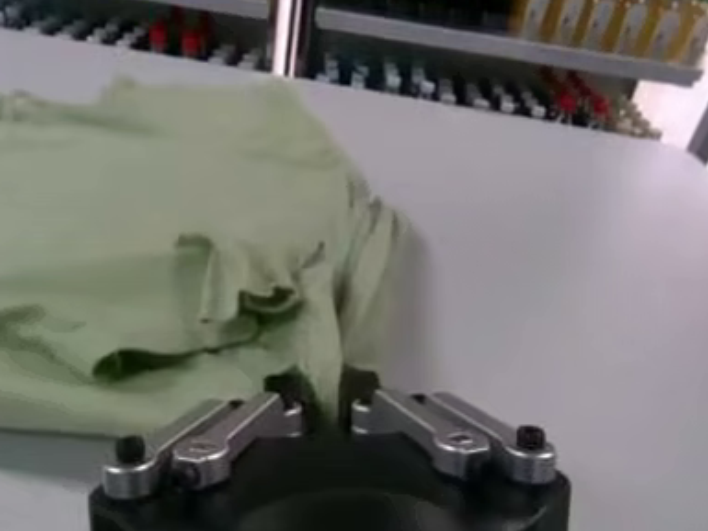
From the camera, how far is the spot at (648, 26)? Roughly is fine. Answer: Measured from the camera, the spot at (648, 26) is 137 cm away.
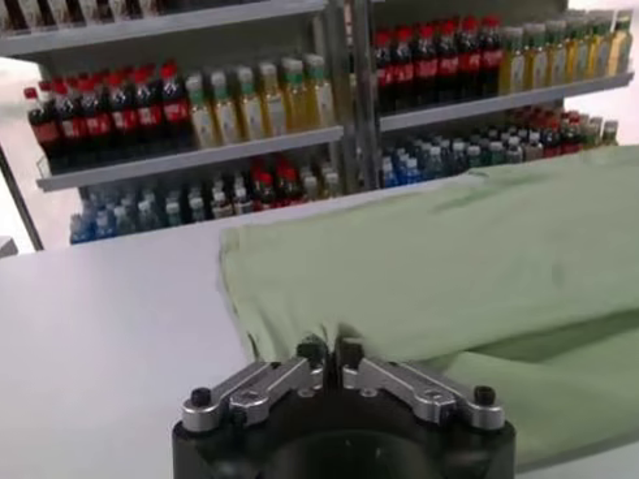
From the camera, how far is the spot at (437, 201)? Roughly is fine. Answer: Measured from the camera, the spot at (437, 201) is 48 cm away.
